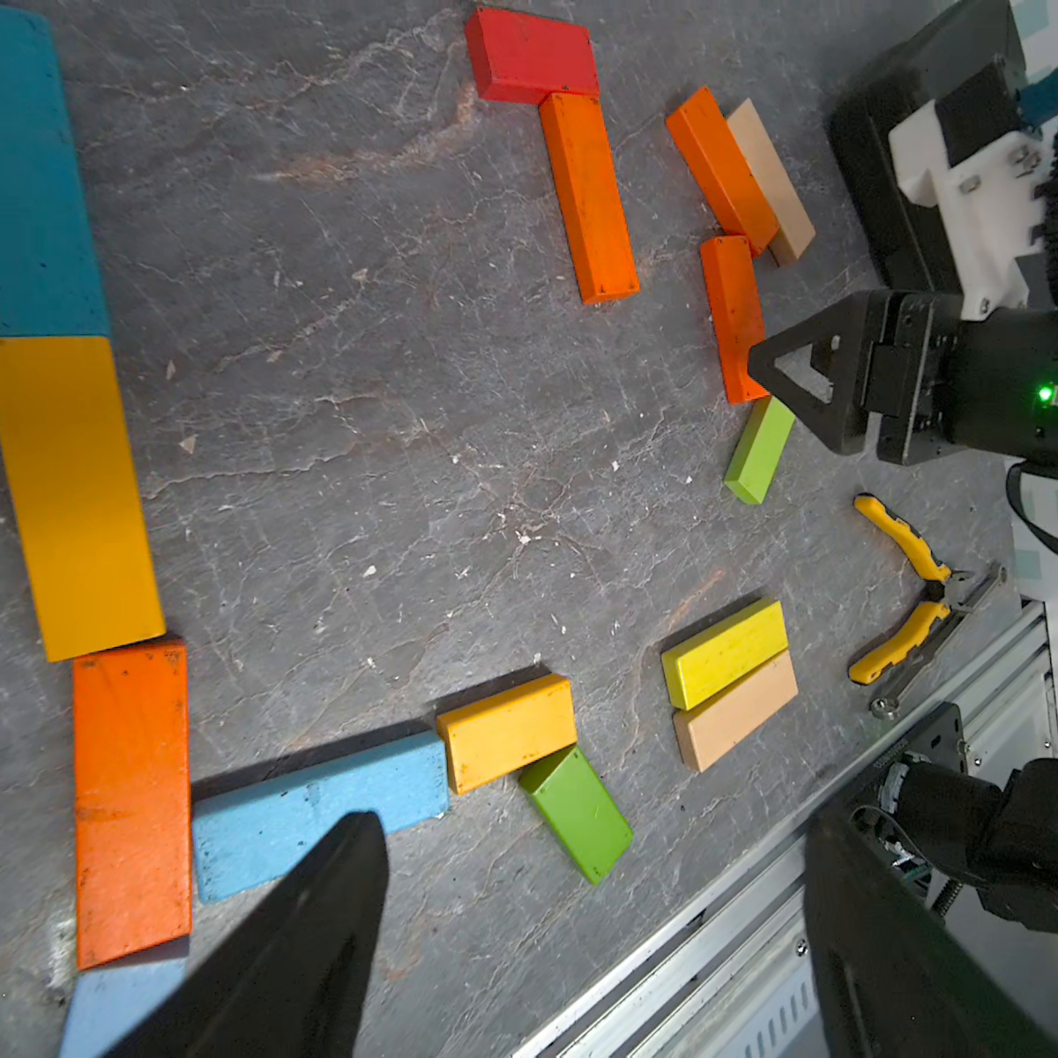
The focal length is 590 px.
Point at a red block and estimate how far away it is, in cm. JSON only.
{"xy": [532, 56], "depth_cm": 27.1}
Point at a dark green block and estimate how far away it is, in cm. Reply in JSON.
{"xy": [562, 784], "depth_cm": 27.1}
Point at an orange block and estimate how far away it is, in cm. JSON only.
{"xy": [133, 681], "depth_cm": 18.5}
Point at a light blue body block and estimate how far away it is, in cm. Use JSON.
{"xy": [262, 824], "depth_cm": 20.4}
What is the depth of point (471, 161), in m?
0.268
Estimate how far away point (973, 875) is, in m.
0.372
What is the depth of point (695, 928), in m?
0.338
